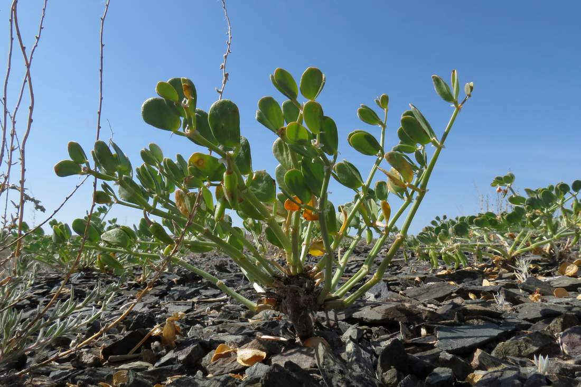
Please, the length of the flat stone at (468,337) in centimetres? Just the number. 5.8
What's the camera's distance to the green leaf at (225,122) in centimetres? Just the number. 33.2
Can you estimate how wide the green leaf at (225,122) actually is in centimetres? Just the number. 1.8
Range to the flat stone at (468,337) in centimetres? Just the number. 41.1
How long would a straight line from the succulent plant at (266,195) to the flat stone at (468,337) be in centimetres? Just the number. 18.3
